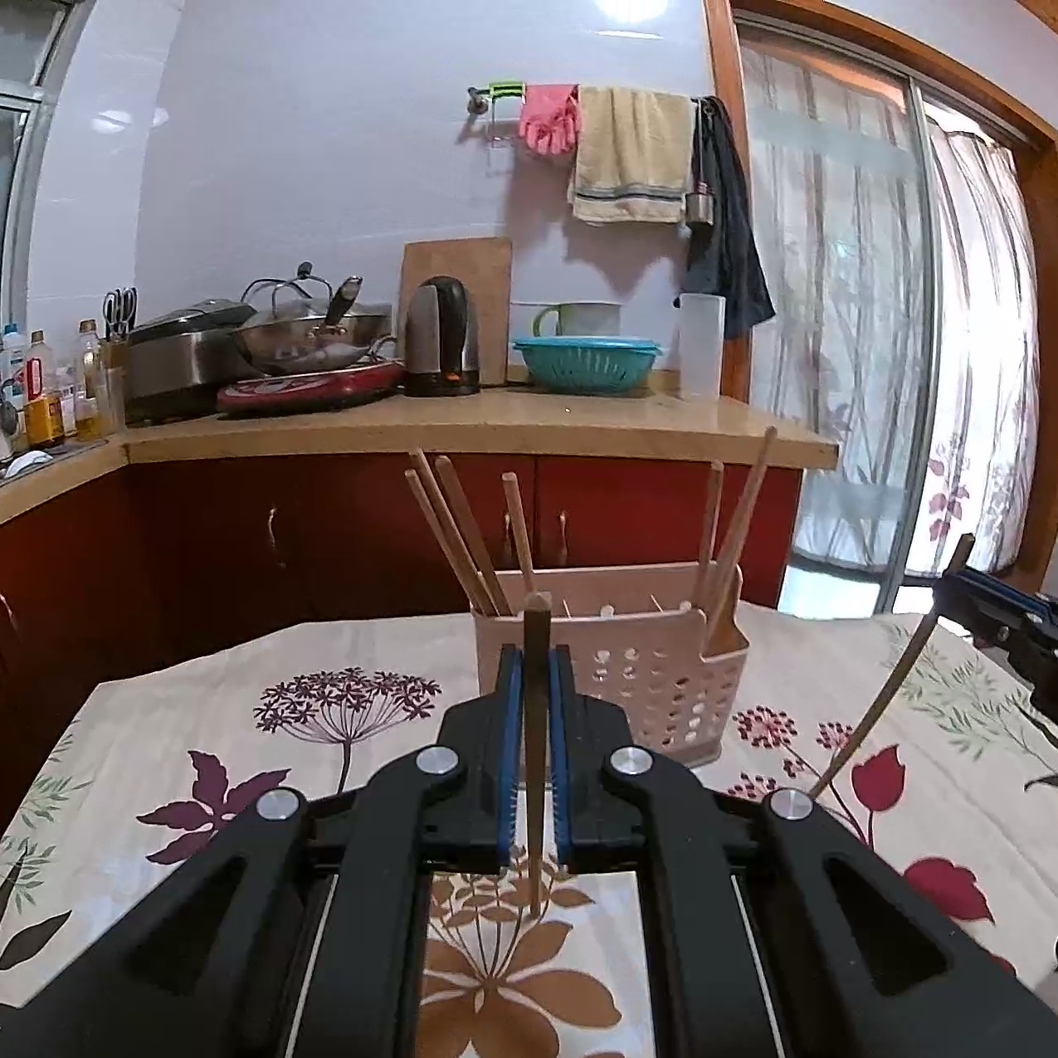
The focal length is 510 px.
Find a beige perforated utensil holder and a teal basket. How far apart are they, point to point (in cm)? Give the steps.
Beige perforated utensil holder: at (631, 631), depth ≈ 28.4 cm
Teal basket: at (571, 365), depth ≈ 89.0 cm
Difference across the image ≈ 36.2 cm
Depth difference = 89.0 - 28.4 = 60.6 cm
Distance = sqrt(difference across the image^2 + depth difference^2) = sqrt(36.2^2 + 60.6^2) = 70.6 cm
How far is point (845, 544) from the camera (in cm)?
141.3
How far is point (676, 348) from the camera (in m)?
1.10
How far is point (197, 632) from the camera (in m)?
0.80
